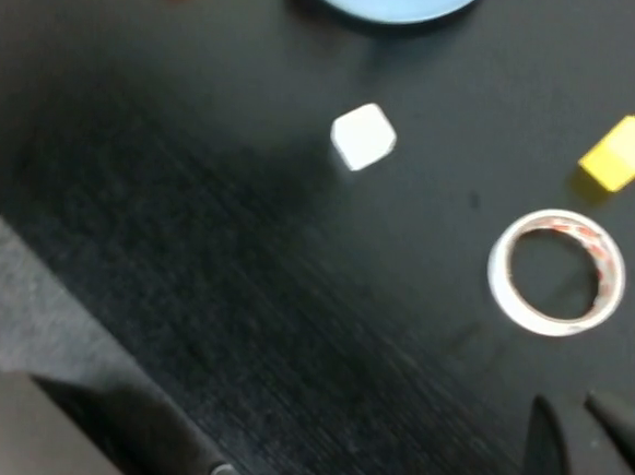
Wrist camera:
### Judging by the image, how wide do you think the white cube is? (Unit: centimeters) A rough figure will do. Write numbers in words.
Four centimetres

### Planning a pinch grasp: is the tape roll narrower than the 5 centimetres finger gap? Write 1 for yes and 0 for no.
0

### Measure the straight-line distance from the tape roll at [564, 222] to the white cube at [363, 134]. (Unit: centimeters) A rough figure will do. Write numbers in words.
Sixteen centimetres

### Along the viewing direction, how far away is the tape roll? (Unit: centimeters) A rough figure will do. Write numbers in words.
Fifty centimetres

